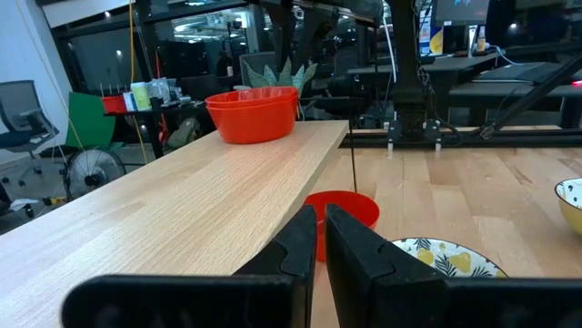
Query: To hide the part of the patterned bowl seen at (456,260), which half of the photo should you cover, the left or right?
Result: right
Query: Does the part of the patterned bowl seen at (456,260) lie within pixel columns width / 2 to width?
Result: yes
